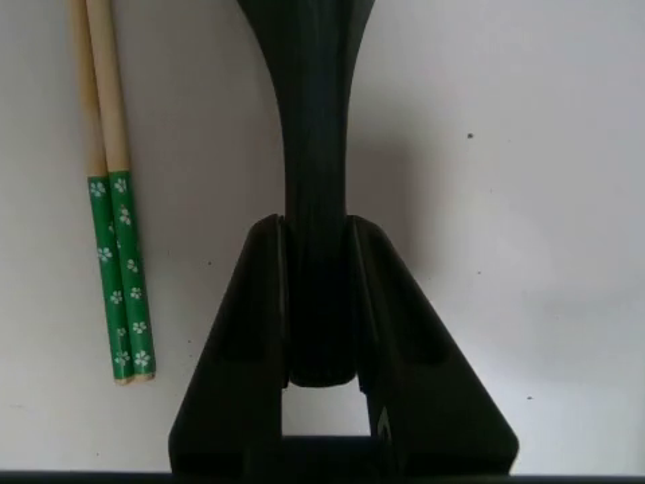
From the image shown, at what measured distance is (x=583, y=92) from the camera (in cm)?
16.1

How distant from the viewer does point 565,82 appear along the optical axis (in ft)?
0.525

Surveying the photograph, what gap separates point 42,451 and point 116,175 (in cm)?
11.6

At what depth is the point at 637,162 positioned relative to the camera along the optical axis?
166mm

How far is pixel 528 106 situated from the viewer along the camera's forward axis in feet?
0.529

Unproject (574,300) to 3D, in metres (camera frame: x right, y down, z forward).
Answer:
(0.095, 0.022, 0.174)

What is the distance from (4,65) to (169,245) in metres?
0.088

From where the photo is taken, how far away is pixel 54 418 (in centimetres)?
16.5

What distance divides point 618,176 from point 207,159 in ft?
0.493

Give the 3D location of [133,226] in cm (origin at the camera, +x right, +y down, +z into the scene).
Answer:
(-6.9, -0.6, 15.4)

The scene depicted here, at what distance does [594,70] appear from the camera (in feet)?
0.524

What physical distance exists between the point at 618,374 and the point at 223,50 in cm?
19.5

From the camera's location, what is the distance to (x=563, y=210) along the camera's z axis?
16.8cm

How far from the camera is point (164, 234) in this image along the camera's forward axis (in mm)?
162

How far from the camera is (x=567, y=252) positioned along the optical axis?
0.171 m

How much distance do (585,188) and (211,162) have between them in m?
0.137

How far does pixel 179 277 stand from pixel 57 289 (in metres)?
0.049

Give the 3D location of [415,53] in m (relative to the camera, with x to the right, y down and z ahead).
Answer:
(0.032, -0.067, 0.157)
